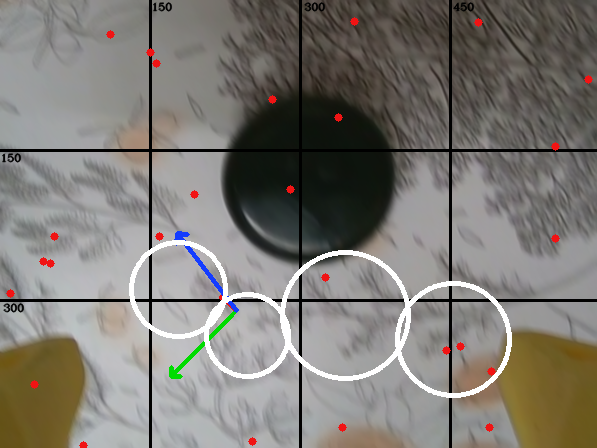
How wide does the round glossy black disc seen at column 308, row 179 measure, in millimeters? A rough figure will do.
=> 48 mm
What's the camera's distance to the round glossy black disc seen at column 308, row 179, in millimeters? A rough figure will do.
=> 129 mm
